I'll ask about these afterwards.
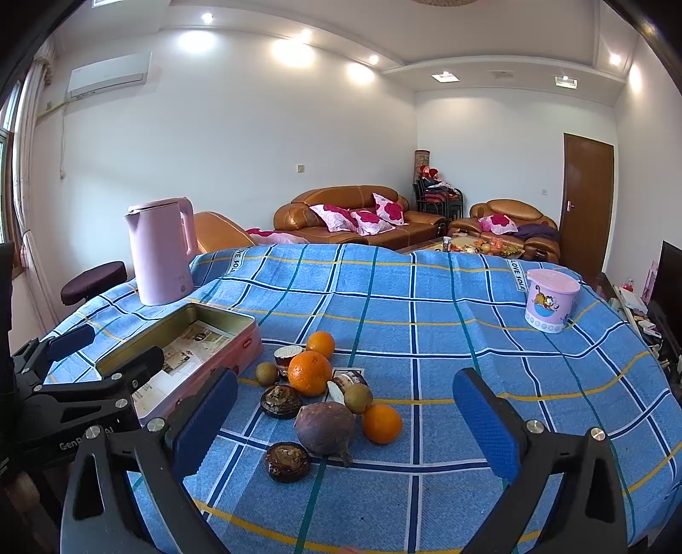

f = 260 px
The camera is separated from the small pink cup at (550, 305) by 1.1 ft.
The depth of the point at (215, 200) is 7.0 ft.
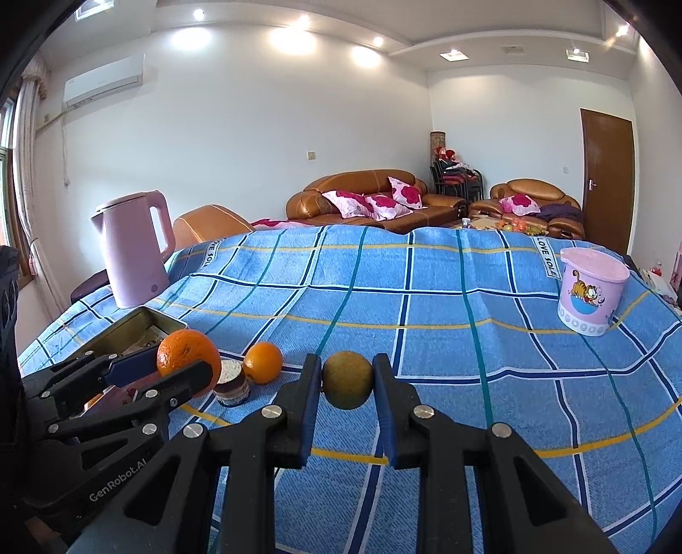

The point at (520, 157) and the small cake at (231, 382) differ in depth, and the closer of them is the small cake at (231, 382).
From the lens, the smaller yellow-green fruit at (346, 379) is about 0.3 ft away.
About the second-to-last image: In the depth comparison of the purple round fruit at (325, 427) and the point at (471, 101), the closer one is the purple round fruit at (325, 427).
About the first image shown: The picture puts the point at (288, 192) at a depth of 8.8 ft.
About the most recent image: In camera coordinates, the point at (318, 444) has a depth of 0.5 ft.
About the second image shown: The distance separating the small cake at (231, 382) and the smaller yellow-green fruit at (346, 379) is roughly 0.4 ft.
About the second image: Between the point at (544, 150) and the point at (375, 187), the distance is 8.8 ft.
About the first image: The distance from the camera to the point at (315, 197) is 8.7 ft.
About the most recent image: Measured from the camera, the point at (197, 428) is 0.2 ft away.
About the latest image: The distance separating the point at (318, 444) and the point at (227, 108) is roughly 8.9 ft.
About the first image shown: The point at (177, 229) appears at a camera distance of 1.5 ft.
